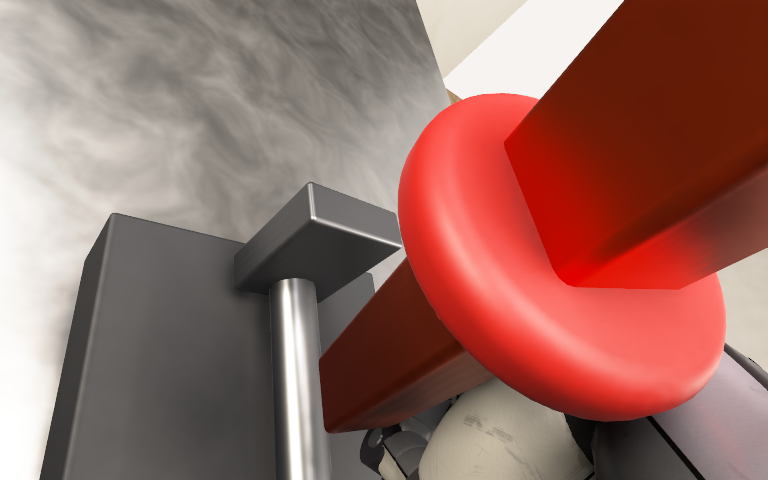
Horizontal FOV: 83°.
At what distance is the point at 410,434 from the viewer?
0.359 feet

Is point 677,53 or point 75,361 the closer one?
point 677,53

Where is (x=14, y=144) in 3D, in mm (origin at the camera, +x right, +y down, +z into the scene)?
(-192, -50, 225)

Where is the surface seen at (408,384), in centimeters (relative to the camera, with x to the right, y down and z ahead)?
(0.4, 2.4, 7.2)

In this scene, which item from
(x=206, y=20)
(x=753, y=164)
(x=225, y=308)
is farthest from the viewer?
(x=206, y=20)

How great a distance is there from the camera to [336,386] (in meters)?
0.101

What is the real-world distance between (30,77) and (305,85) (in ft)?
0.760

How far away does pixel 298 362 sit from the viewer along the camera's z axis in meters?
0.166

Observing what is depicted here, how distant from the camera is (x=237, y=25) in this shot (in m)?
0.405

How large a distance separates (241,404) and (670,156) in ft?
0.573

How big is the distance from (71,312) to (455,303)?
0.229 meters

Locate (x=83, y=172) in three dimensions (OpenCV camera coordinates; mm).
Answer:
(-168, -38, 242)

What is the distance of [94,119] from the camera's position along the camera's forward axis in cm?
26.2

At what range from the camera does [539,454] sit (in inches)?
2.76

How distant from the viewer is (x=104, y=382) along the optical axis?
0.145 metres

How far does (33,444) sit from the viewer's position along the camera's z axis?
0.176 meters

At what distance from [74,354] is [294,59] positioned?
36.3cm

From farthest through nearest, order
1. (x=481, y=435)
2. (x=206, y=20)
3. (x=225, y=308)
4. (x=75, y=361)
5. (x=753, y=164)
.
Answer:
(x=206, y=20)
(x=225, y=308)
(x=75, y=361)
(x=481, y=435)
(x=753, y=164)

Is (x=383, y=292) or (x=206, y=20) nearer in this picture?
(x=383, y=292)

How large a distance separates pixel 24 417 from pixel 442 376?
198mm

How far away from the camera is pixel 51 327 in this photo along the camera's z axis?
198 mm

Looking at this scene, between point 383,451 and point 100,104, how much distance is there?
0.276 metres

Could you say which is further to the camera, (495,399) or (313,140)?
(313,140)
